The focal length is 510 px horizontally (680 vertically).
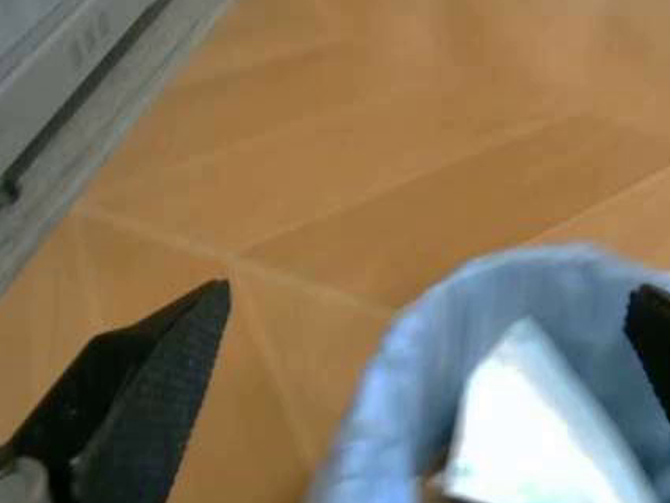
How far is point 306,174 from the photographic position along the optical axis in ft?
2.263

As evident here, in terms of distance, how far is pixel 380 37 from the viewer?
88.0cm

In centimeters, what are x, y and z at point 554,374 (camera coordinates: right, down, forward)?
(12.8, 5.4, 28.2)

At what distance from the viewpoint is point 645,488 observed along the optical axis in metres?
0.265

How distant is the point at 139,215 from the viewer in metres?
0.648

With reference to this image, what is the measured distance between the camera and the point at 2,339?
551 mm

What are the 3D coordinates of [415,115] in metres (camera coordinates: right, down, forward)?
(0.121, -0.150, 0.761)

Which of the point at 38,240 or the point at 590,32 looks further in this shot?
the point at 590,32

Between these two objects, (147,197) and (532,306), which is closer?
(532,306)

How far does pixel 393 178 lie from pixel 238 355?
27.7 cm

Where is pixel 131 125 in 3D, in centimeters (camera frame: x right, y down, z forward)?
(-27.6, -12.8, 73.9)

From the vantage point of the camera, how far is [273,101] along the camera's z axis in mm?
775

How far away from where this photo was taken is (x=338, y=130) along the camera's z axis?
74.0 cm

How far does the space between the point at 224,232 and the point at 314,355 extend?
176 millimetres

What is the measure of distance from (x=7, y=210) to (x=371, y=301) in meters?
0.417

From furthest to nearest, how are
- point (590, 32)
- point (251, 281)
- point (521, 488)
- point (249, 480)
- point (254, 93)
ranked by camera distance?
point (590, 32) → point (254, 93) → point (251, 281) → point (249, 480) → point (521, 488)

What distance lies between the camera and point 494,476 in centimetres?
27.8

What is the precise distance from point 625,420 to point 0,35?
692mm

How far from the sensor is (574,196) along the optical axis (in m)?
0.670

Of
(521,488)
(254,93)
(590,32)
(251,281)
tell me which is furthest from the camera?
(590,32)

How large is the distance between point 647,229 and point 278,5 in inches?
25.89

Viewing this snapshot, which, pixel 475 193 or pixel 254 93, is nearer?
pixel 475 193

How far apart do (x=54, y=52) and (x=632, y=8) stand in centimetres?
98.8
